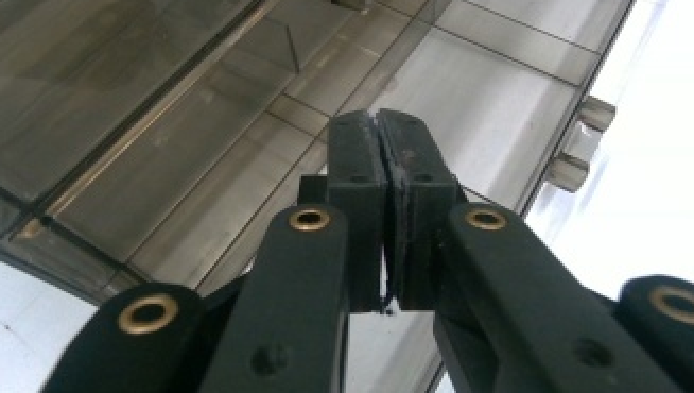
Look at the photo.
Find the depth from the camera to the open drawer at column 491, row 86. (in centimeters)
~17.7 centimeters
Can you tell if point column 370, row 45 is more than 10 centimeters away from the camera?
yes
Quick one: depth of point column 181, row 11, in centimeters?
~9.0 centimeters
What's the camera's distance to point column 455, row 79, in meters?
~0.179 meters
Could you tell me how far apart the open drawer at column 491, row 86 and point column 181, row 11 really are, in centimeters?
~12.4 centimeters
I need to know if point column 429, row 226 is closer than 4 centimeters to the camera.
no
